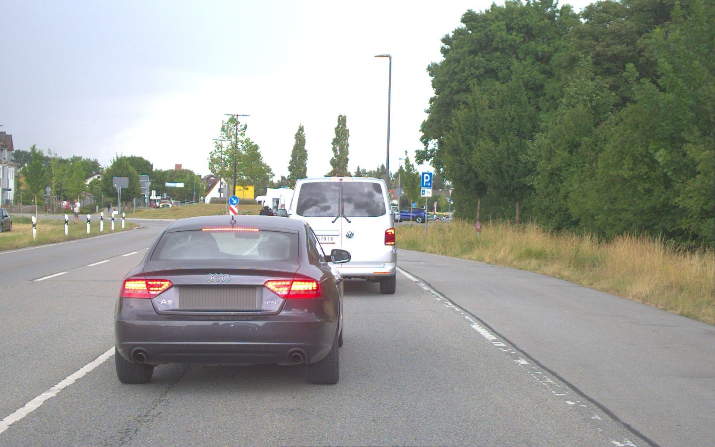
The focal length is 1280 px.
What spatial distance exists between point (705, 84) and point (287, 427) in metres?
28.0

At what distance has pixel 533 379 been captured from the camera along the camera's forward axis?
11186 millimetres

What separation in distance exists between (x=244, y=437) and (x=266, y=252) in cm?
213

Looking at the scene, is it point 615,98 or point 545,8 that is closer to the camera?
point 615,98

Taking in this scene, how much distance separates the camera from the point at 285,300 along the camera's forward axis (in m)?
9.62

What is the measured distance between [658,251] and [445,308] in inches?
497

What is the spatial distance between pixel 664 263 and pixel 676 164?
9233 mm

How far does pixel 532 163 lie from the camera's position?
54.2 meters

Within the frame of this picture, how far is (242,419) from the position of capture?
899cm

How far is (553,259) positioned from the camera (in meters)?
35.2

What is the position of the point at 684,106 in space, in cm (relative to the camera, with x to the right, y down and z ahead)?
(872, -296, 3376)

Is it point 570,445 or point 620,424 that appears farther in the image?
point 620,424

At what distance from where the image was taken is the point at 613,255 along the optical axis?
3137 cm

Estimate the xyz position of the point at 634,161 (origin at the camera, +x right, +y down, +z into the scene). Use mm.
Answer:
(7897, -1619, 36080)

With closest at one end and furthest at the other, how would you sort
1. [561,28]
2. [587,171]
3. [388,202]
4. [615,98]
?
[388,202]
[587,171]
[615,98]
[561,28]

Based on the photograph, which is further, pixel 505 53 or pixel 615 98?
pixel 505 53

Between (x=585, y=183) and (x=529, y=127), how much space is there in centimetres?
1399

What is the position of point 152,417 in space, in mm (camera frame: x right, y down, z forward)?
(-1444, 1403, 9105)

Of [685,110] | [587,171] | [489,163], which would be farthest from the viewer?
[489,163]

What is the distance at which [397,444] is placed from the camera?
8.17 m

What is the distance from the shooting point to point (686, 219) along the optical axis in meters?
34.2

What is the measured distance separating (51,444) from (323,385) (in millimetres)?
2769

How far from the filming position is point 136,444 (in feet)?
26.7
